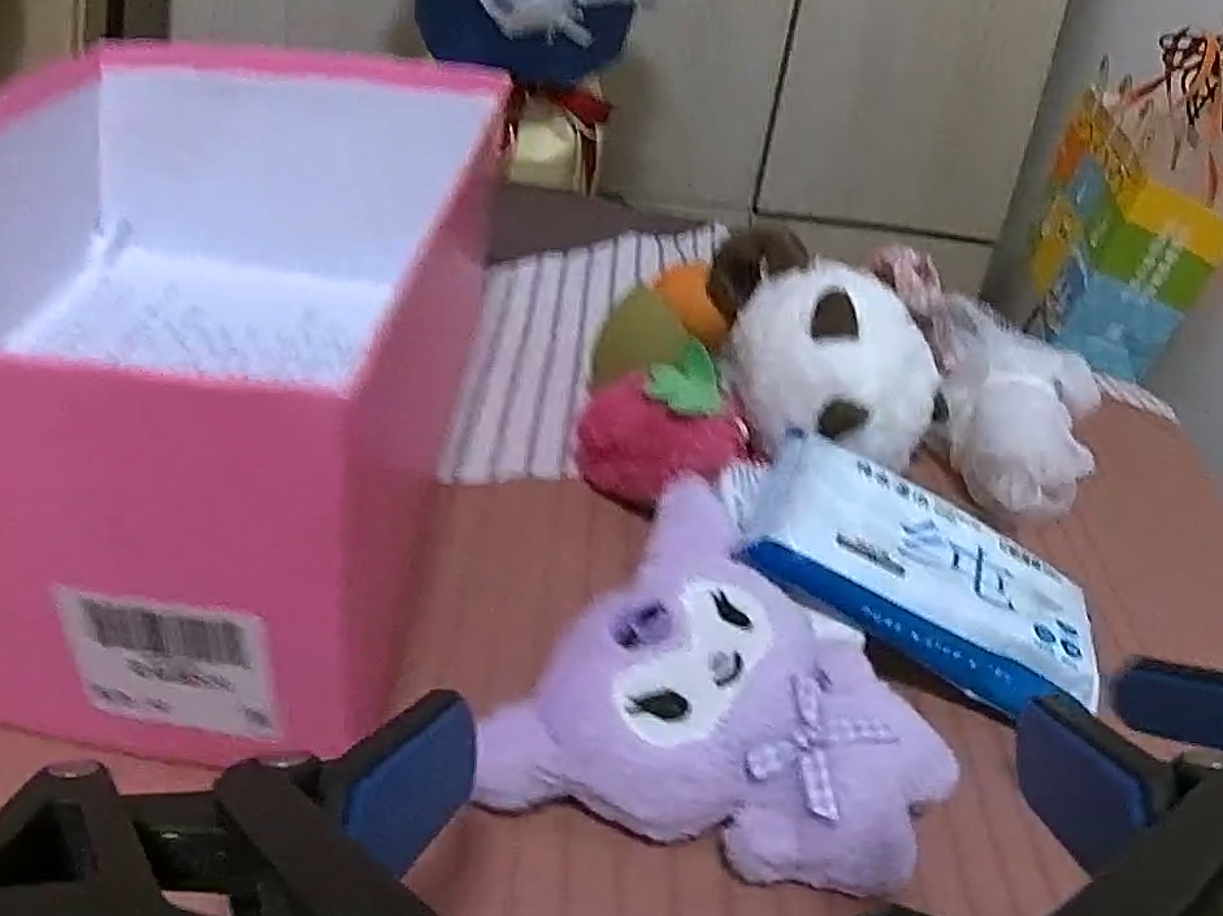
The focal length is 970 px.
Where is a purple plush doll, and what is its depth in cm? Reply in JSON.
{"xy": [694, 706], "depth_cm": 21.8}
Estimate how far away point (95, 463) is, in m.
0.151
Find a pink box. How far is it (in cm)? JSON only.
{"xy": [73, 406], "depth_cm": 14.4}
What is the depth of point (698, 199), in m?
1.126
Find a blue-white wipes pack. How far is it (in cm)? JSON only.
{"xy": [867, 547], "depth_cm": 27.8}
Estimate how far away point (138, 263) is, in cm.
39.5
